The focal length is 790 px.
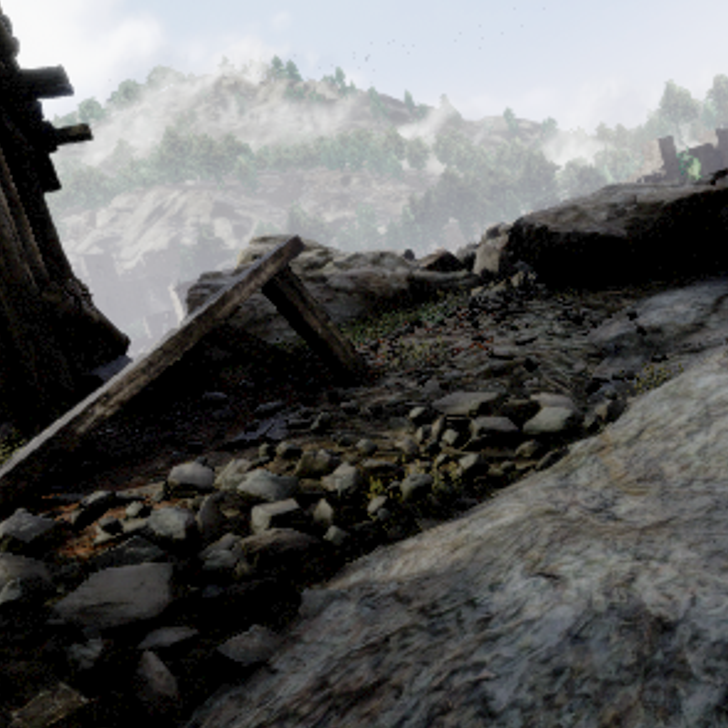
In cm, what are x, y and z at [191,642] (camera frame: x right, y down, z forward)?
(-40, 68, 205)

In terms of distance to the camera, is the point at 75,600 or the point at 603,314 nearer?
the point at 75,600

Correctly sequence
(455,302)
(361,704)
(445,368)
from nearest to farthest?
(361,704) < (445,368) < (455,302)

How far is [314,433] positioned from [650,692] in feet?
8.42

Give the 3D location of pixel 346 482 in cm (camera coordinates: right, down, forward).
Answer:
(-4, 41, 278)

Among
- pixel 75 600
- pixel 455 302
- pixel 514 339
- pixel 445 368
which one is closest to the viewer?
pixel 75 600

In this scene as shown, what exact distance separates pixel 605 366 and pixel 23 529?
10.2 feet

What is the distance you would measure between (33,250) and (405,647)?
19.8 feet

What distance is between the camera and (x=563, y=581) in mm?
1693

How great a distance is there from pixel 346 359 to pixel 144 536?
2022 millimetres

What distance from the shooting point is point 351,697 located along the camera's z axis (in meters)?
1.60

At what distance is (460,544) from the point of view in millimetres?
2210

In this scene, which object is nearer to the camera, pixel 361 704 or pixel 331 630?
pixel 361 704

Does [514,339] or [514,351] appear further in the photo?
[514,339]

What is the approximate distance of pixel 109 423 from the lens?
525 centimetres

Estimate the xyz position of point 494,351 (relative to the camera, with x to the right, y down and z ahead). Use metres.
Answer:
(0.77, -0.07, 4.47)

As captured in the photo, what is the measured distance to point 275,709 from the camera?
1680 mm

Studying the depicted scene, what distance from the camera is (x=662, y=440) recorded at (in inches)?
101

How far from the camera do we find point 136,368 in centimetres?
377

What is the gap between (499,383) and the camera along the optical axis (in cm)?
410

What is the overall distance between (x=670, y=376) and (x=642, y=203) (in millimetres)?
3177

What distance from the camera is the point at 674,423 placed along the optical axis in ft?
8.83

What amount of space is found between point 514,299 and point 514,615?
18.2 feet
